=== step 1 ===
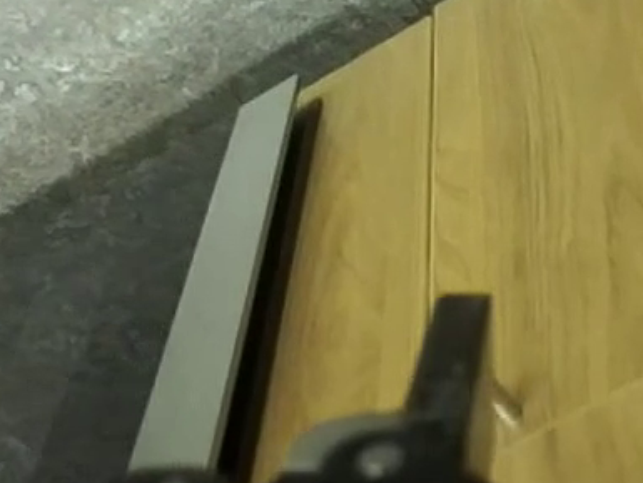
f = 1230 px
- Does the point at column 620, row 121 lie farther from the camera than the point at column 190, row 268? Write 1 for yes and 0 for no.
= 0
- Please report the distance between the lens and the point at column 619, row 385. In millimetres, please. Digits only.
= 418
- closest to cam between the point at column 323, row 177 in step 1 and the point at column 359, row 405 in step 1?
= point at column 359, row 405 in step 1
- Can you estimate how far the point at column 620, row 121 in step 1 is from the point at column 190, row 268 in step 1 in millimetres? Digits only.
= 248
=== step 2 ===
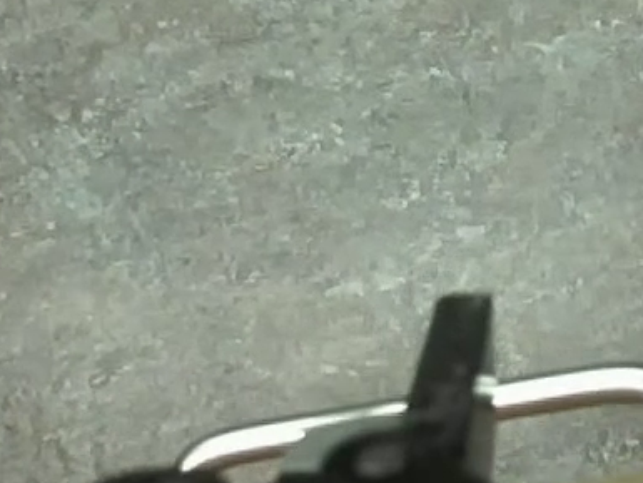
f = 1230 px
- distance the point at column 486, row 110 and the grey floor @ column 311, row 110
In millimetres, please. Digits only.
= 160
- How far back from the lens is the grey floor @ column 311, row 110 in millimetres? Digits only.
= 1090
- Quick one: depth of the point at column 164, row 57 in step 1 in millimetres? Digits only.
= 967
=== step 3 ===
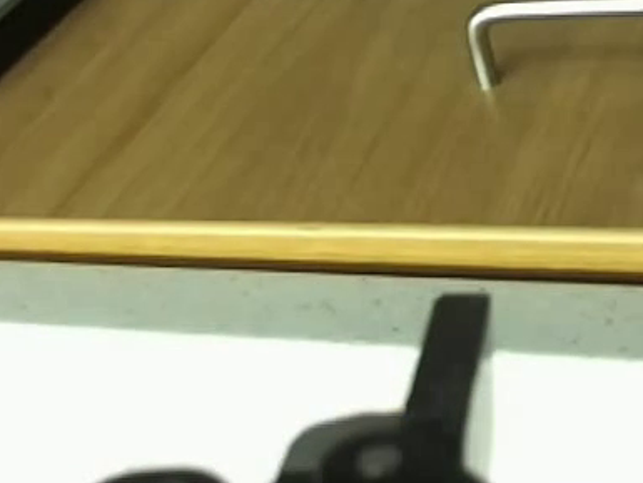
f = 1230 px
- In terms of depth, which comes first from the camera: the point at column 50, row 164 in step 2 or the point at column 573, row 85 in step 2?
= point at column 573, row 85 in step 2
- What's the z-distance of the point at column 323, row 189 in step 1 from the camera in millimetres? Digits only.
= 718
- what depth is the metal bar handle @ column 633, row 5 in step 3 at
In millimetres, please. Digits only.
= 374
